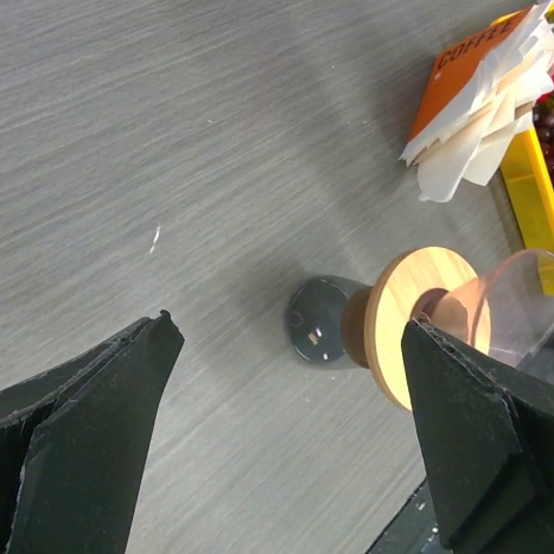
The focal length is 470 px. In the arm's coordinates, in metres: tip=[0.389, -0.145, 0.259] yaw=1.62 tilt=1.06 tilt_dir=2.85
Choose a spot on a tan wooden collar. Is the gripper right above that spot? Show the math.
Tan wooden collar: pixel (396, 306)
Spot straight below the gripper: (127, 320)
Gap right in the picture ≈ 0.144 m
Gap up in the picture ≈ 0.009 m
Picture right, in the arm's axes = (cos(yaw), sin(yaw)) = (cos(1.62), sin(1.62)) = (-0.049, 0.999)
Picture up, in the arm's axes = (-sin(yaw), cos(yaw)) = (-0.999, -0.049)
Move = gap right · picture right + gap up · picture up = 0.144 · (-0.049, 0.999) + 0.009 · (-0.999, -0.049) = (-0.016, 0.143) m
New position = tip + move = (0.389, -0.145) + (-0.016, 0.143) = (0.373, -0.002) m
Length of the move = √((-0.016)² + 0.143²) = 0.144 m
Lined up (within 0.02 m)? 0.144 ≥ 0.02, so no
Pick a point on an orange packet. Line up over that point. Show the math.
Orange packet: pixel (475, 56)
Spot straight below the gripper: (127, 320)
Gap right in the picture ≈ 0.314 m
Gap up in the picture ≈ 0.266 m
Picture right, in the arm's axes = (cos(yaw), sin(yaw)) = (cos(1.62), sin(1.62)) = (-0.049, 0.999)
Picture up, in the arm's axes = (-sin(yaw), cos(yaw)) = (-0.999, -0.049)
Move = gap right · picture right + gap up · picture up = 0.314 · (-0.049, 0.999) + 0.266 · (-0.999, -0.049) = (-0.281, 0.301) m
New position = tip + move = (0.389, -0.145) + (-0.281, 0.301) = (0.108, 0.156) m
Length of the move = √((-0.281)² + 0.301²) = 0.412 m
Already lined up (within 0.02 m)? 0.412 ≥ 0.02, so no
